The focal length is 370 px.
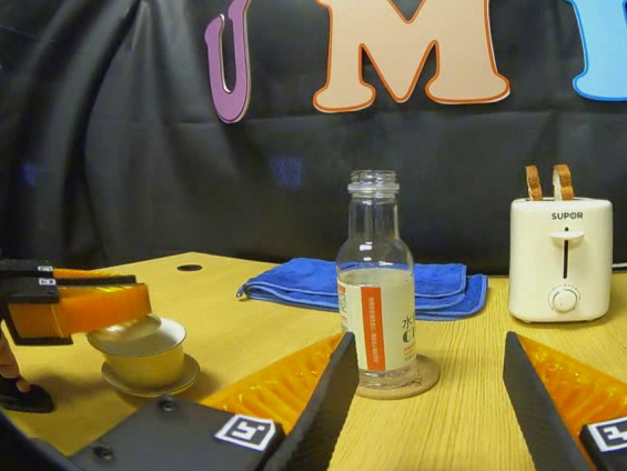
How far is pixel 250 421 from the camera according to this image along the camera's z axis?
0.084m

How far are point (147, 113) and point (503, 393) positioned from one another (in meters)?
1.021

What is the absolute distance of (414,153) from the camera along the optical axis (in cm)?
57.4

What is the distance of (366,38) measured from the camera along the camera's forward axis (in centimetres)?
57.0

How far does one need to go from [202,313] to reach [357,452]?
1.066 feet

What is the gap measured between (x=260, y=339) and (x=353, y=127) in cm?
44.3

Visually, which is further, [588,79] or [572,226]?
[588,79]

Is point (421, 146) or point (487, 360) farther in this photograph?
point (421, 146)

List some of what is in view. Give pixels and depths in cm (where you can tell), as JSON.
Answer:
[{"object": "white toaster", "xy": [560, 257], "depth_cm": 29.9}, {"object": "clear water bottle", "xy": [378, 299]}, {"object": "round coaster", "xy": [401, 384], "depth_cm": 25.8}, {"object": "white teacup", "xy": [149, 359]}]

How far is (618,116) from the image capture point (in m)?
0.387

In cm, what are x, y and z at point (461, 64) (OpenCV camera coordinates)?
(23.3, -32.7, 49.9)

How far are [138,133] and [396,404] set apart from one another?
38.52 inches

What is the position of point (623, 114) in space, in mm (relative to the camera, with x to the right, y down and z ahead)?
(489, -215, 382)

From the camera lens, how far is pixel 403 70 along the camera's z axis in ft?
1.803

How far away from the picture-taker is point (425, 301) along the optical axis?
41.9 cm

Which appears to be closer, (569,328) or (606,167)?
(569,328)

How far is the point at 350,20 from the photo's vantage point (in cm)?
57.9

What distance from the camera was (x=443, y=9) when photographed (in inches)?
19.26
